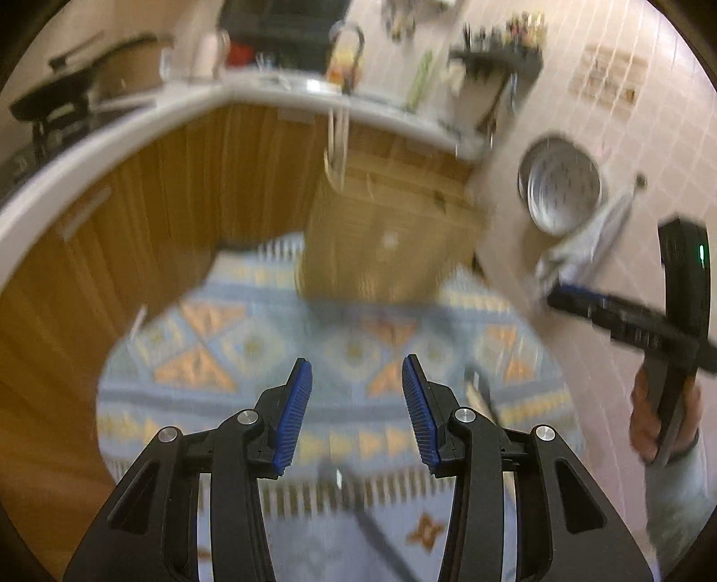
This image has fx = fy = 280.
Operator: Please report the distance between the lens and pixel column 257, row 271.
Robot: 31.3 centimetres
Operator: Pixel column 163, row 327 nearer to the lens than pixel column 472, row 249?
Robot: yep
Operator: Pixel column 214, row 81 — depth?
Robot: 75.6 centimetres
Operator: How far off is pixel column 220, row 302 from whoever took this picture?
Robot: 26.8 centimetres
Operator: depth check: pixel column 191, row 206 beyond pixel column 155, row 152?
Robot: yep
